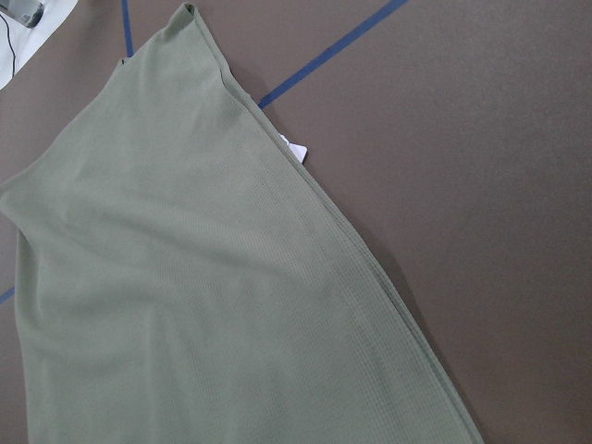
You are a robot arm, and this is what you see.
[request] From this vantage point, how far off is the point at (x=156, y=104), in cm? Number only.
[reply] 42.8
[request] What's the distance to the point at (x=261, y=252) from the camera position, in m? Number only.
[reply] 0.294
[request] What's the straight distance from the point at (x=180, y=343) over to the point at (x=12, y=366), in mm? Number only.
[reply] 241
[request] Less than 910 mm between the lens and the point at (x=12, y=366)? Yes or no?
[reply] yes
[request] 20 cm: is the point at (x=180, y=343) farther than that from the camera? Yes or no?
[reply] yes
